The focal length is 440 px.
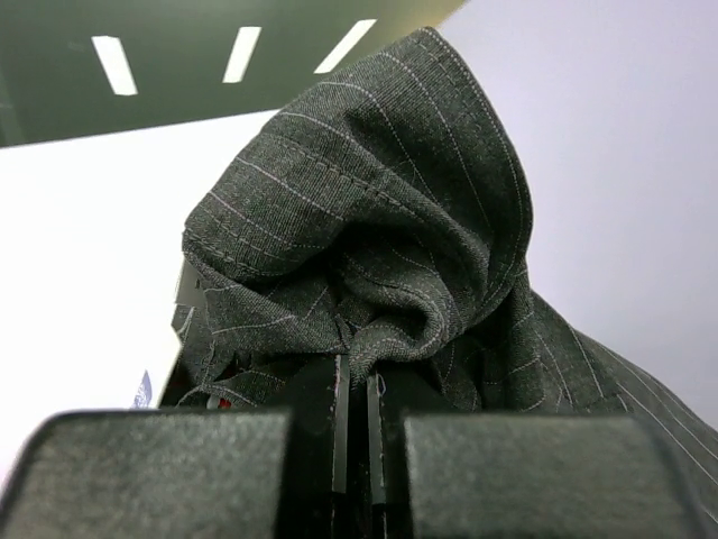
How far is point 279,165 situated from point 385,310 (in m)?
0.043

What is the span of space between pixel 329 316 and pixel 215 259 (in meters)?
0.031

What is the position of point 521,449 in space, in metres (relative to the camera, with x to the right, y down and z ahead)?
(0.012, 0.013, 0.032)

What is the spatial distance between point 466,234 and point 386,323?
0.030m

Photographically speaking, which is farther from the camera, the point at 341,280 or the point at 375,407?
the point at 341,280

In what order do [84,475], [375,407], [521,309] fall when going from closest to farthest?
1. [84,475]
2. [375,407]
3. [521,309]

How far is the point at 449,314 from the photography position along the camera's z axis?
0.345ft

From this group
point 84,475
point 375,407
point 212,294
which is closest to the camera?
point 84,475

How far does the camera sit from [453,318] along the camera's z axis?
10.8 cm

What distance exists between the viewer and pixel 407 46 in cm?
10.4

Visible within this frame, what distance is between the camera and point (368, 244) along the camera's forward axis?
113 mm

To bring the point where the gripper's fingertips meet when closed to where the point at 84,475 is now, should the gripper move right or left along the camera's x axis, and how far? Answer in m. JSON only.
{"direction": "left", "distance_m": 0.018}

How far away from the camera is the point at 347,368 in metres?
0.101

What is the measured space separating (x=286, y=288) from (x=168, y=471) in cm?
8.2

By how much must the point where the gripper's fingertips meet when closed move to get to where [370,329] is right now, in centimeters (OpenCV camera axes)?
(0.3, -0.6, -4.5)

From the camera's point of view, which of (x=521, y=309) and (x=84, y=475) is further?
(x=521, y=309)

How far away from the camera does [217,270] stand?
4.24 inches

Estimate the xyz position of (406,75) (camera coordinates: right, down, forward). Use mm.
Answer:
(10, -46, 101)

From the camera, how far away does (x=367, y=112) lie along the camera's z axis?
0.101 meters

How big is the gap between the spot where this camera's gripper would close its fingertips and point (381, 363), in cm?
4.6

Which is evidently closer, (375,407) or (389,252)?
(375,407)

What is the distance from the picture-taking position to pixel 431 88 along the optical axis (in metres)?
0.102

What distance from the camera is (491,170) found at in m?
0.110

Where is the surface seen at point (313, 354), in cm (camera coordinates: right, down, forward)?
(-1.2, 1.9, 10.7)
